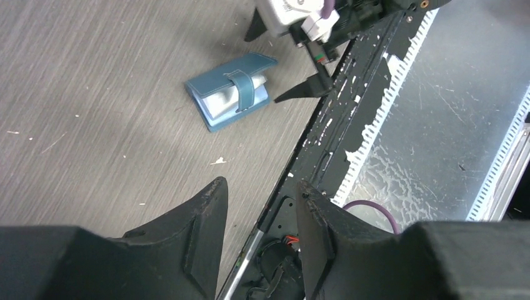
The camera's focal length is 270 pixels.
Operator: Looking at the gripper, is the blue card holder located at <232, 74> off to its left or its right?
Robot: left
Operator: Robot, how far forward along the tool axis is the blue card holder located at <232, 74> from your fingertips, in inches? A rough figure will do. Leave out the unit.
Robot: 8
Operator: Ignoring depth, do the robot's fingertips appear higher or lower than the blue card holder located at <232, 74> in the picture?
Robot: lower
